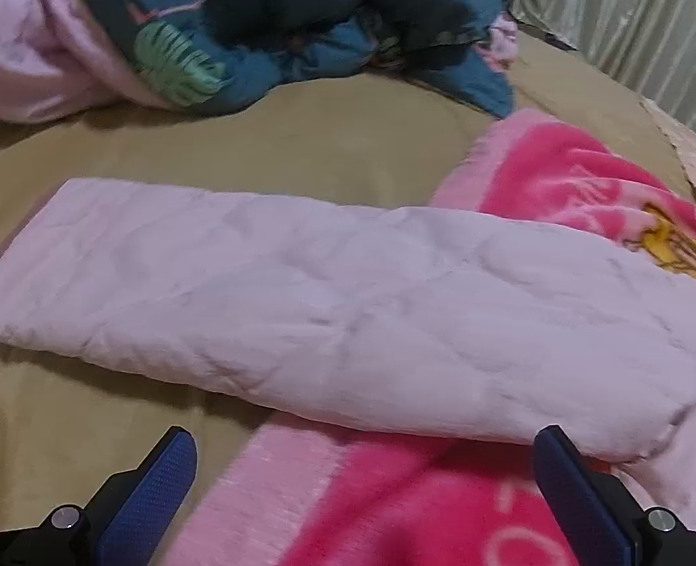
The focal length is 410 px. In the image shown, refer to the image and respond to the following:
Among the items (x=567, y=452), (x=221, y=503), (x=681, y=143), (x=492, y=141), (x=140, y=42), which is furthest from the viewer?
(x=681, y=143)

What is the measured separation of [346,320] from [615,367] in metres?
0.14

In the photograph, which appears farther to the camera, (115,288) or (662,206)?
(662,206)

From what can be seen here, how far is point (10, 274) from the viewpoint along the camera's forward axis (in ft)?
0.64

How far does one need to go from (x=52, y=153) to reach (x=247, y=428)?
1.189ft

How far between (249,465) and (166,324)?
0.244ft

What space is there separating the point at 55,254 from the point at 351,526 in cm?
23.2

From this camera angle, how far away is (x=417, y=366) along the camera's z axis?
0.550 ft

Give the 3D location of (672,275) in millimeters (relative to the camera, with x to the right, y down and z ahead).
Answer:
(290, -14, 287)

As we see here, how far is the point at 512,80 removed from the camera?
2.304ft

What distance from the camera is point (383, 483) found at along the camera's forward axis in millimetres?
162

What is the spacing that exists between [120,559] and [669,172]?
0.90m

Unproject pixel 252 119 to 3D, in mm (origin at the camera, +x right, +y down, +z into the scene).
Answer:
(-102, -177, 411)

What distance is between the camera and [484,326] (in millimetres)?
186

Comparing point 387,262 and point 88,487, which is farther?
point 387,262

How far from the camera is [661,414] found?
0.554 ft

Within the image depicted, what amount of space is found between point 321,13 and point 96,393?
500 millimetres

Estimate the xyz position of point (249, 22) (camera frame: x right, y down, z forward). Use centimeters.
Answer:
(-12.4, -32.8, 43.3)

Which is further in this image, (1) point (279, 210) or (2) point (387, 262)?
(1) point (279, 210)

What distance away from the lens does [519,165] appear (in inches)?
14.84

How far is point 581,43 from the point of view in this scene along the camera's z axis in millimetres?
1859

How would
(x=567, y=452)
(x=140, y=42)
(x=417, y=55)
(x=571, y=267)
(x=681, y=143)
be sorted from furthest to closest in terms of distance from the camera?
(x=681, y=143) → (x=417, y=55) → (x=140, y=42) → (x=571, y=267) → (x=567, y=452)

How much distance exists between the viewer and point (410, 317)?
18.6 centimetres
